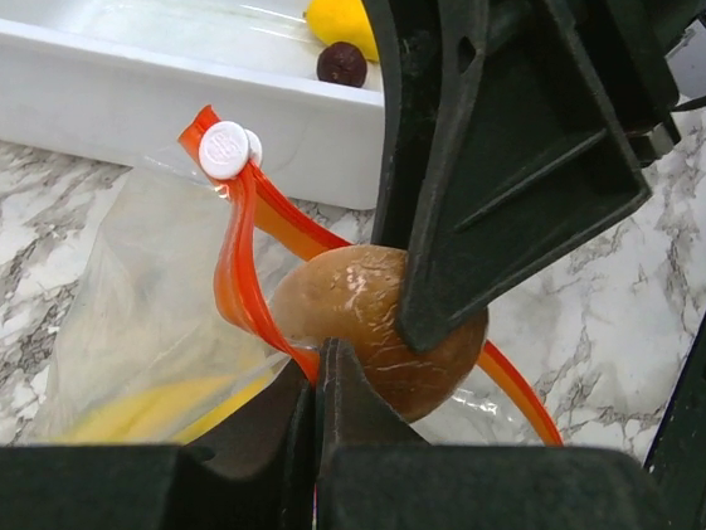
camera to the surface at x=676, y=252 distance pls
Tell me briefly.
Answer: Its depth is about 0.507 metres.
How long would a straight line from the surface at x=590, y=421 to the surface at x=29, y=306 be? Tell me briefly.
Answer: Roughly 0.426 metres.
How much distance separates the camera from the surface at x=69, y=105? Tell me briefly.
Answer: That's 0.408 metres.
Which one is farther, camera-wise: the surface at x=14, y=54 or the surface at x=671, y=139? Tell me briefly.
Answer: The surface at x=14, y=54, I'd say.
